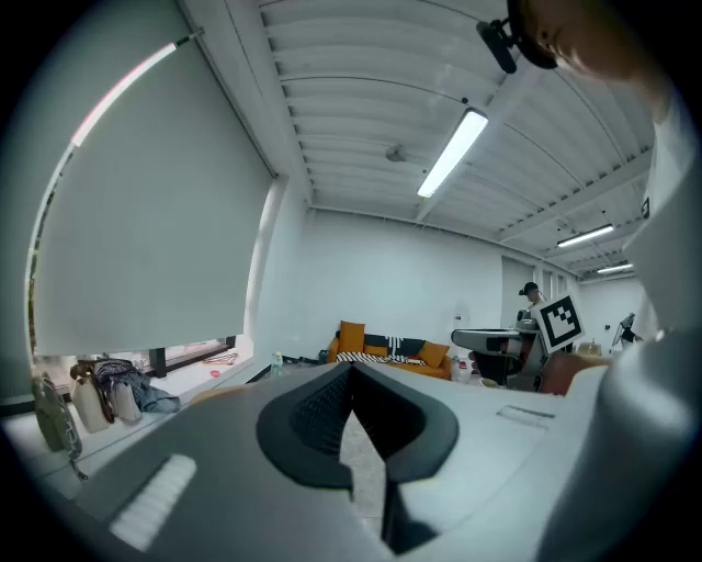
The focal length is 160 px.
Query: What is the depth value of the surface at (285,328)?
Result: 251.6 cm
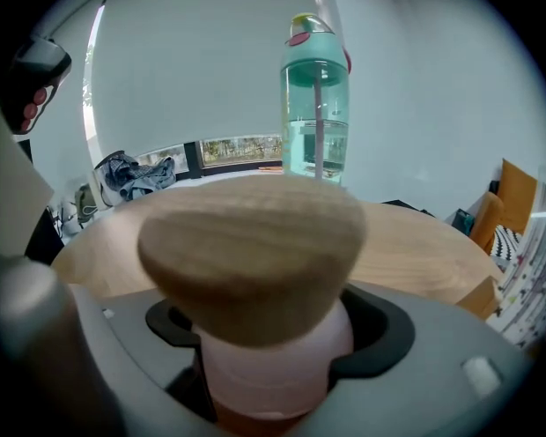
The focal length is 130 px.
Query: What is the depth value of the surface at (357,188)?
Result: 88.3 cm
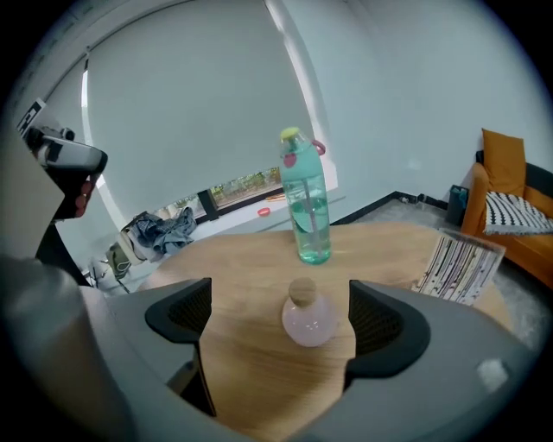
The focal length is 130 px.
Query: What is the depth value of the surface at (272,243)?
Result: 38.6 cm
